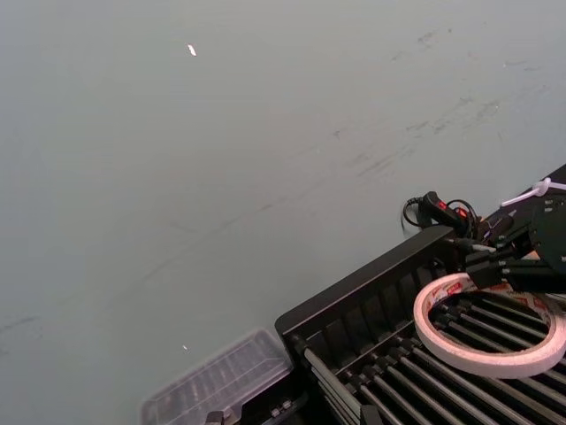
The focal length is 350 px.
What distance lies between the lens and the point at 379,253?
1.689 feet

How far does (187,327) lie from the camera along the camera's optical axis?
0.43 metres

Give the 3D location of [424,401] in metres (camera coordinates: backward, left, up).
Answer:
(-0.320, -0.128, -0.174)

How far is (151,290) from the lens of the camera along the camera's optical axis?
41.0 cm

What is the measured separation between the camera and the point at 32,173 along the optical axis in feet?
1.14

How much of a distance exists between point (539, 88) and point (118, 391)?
77.8 cm

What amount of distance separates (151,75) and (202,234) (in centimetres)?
17.7

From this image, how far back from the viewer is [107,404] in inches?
16.90

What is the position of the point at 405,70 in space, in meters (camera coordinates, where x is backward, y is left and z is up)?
(-0.462, -0.158, 0.188)

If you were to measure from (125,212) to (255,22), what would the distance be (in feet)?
0.80

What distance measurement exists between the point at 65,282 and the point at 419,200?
0.46m

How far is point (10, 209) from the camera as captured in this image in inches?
13.79

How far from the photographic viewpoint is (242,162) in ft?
1.33

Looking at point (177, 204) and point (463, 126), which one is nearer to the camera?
point (177, 204)

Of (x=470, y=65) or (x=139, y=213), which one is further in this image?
(x=470, y=65)

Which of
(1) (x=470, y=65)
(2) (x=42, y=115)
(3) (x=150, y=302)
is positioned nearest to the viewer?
(2) (x=42, y=115)

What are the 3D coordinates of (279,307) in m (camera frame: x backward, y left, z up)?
(-0.469, 0.009, -0.127)

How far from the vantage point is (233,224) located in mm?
419

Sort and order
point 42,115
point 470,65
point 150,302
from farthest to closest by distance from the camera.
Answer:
point 470,65
point 150,302
point 42,115

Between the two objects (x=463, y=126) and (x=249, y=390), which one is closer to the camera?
(x=249, y=390)

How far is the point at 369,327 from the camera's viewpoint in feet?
1.35

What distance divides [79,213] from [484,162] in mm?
586

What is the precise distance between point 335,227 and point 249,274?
5.12 inches
